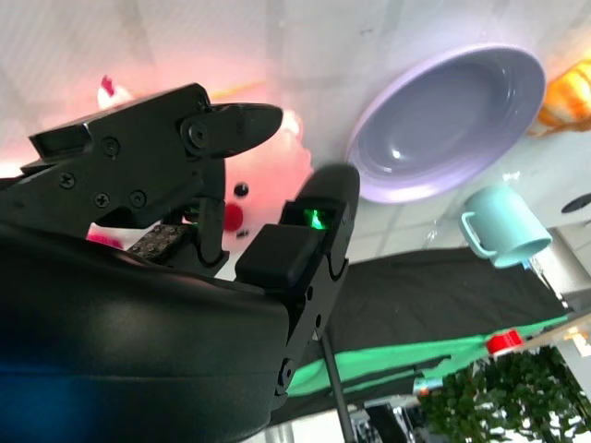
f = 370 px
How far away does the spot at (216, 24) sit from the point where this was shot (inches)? 9.3 inches
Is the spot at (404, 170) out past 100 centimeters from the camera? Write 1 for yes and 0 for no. 0
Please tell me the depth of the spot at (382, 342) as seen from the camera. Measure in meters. 0.880 meters
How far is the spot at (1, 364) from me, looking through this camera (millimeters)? 47 millimeters
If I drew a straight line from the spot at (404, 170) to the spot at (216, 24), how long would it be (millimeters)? 266 millimeters
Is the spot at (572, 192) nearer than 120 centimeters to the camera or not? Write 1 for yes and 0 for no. 1
